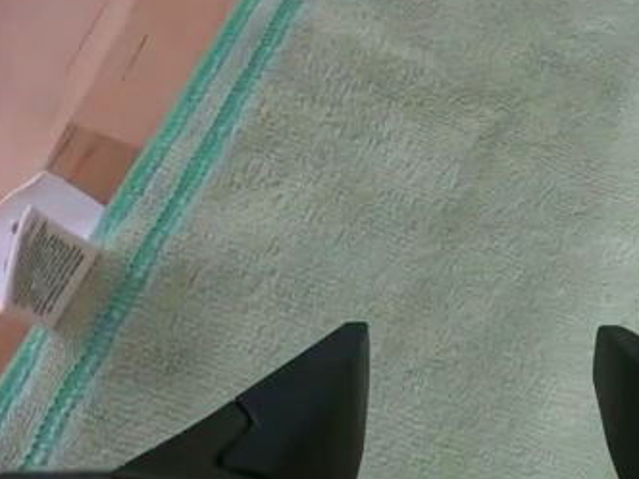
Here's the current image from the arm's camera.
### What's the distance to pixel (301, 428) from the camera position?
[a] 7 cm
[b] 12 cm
[a]

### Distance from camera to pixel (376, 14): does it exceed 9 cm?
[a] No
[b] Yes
[b]

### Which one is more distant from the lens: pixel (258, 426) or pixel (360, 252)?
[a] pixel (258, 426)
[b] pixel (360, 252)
[b]

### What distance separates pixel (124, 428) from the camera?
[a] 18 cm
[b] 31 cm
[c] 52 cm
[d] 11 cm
[a]

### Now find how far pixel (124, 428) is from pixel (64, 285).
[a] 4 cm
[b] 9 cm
[a]

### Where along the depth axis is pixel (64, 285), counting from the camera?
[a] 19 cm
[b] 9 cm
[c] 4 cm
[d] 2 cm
[a]

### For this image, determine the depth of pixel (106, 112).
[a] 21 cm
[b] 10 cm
[a]

